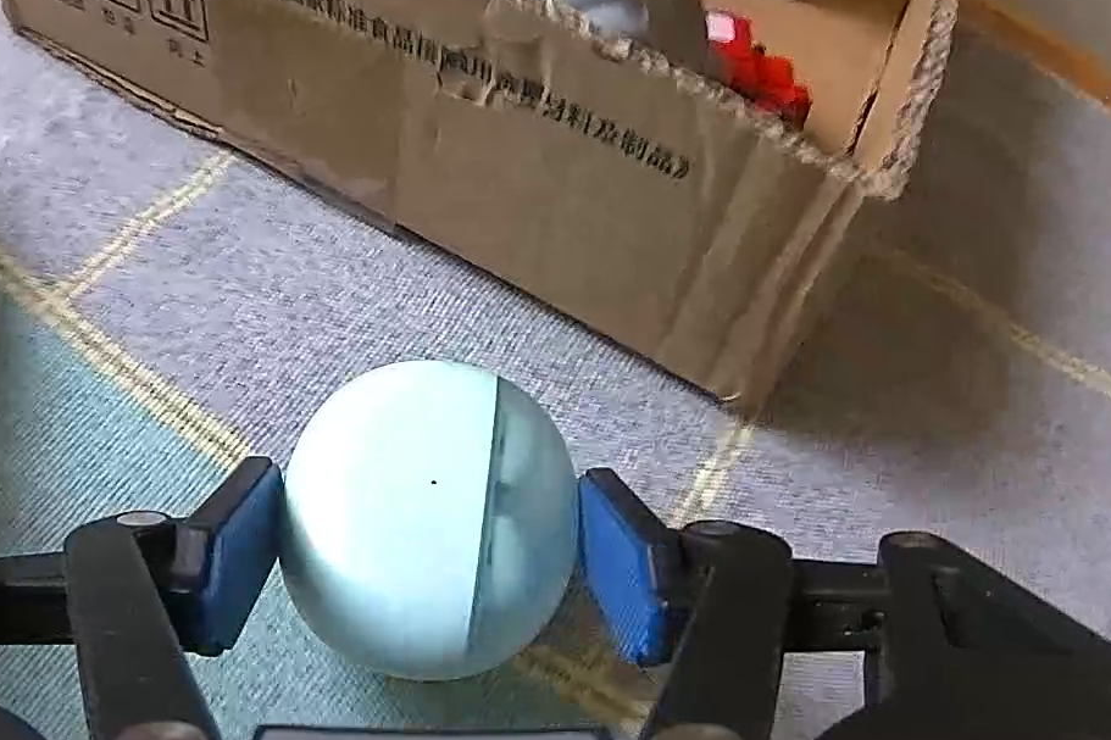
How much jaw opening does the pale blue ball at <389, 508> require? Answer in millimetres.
42 mm

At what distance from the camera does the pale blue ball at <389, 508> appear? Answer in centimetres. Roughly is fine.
12 cm

